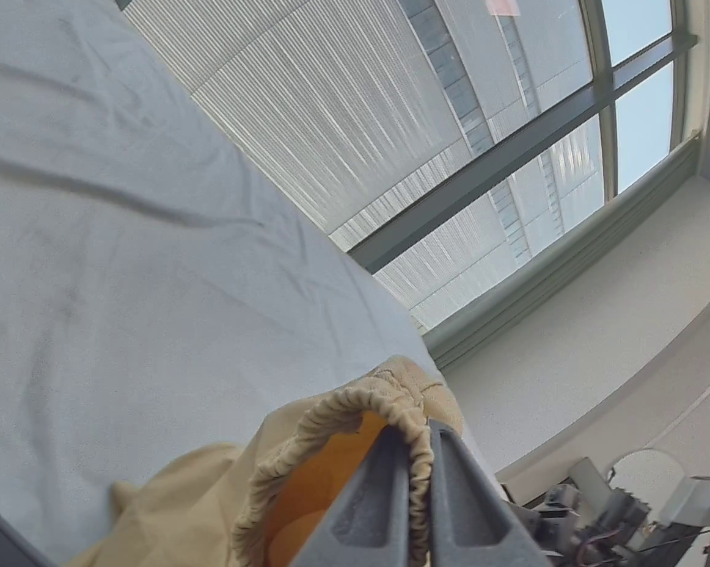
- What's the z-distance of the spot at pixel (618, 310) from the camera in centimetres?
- 158 cm.
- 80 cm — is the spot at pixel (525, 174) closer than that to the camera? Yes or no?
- No.
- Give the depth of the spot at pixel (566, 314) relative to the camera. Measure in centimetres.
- 177 cm.
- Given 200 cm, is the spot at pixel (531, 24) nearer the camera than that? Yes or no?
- Yes.
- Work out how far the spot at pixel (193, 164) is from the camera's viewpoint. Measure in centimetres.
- 60 cm.
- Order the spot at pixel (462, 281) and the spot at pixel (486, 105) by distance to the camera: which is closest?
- The spot at pixel (486, 105).
